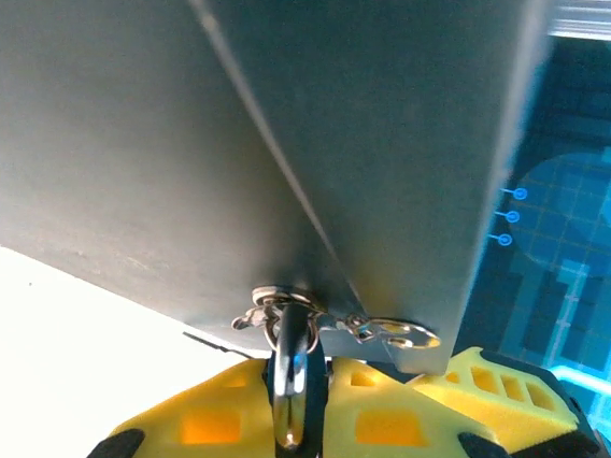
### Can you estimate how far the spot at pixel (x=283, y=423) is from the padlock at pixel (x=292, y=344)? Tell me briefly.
Around 1.3 cm.

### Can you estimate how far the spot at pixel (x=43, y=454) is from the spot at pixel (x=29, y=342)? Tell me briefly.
Around 4.6 cm.

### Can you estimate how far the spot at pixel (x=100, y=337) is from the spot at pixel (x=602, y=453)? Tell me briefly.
Around 19.6 cm.

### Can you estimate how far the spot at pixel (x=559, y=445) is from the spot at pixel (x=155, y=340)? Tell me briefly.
Around 16.2 cm.

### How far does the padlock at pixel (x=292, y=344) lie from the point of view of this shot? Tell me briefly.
The padlock at pixel (x=292, y=344) sits about 7.3 cm away.

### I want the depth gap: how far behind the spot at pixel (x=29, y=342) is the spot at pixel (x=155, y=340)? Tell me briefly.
Approximately 5.3 cm.

